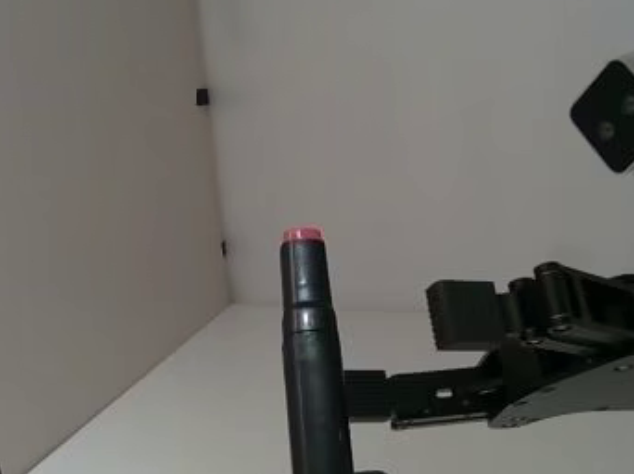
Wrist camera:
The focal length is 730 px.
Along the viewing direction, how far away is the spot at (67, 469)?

554 millimeters

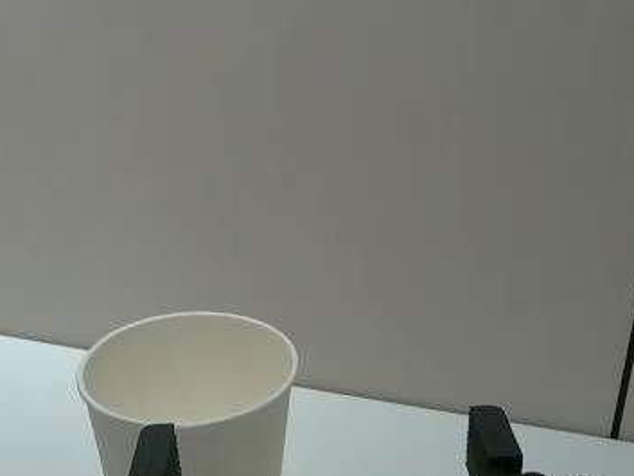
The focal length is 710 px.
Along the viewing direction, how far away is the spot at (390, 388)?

460 millimeters

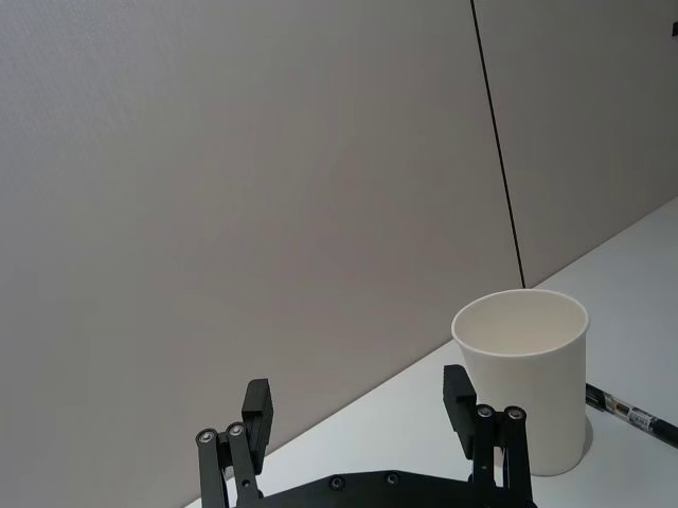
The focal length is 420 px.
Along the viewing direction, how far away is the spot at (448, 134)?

453 millimeters

